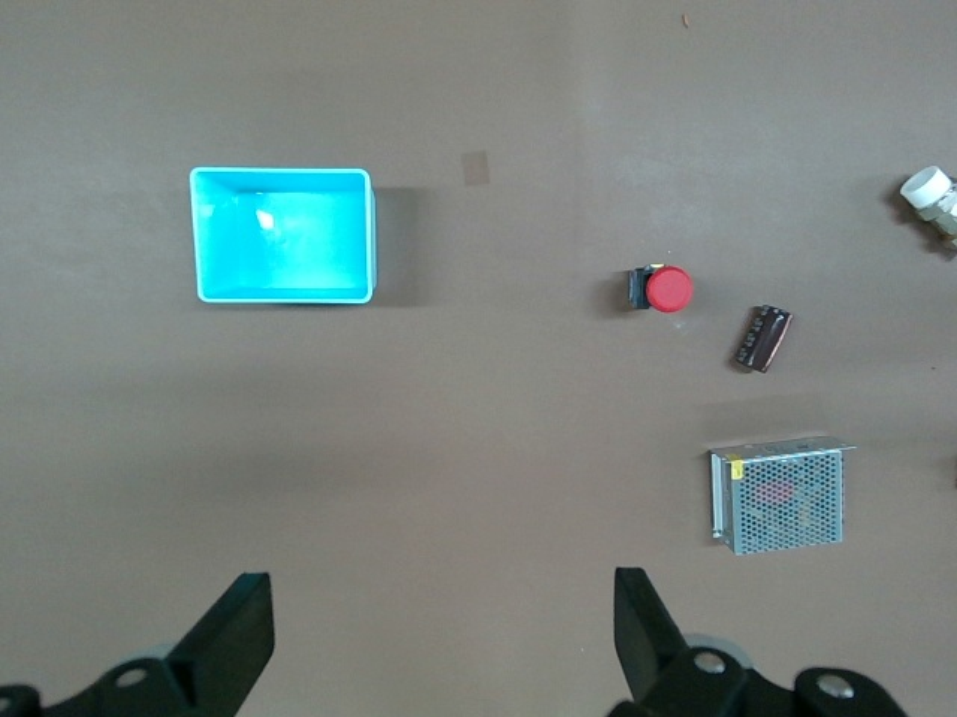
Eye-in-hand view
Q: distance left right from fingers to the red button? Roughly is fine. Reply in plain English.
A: The lateral shift required before the jaws line up with the red button is 16 centimetres right.
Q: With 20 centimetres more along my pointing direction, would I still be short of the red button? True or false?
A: true
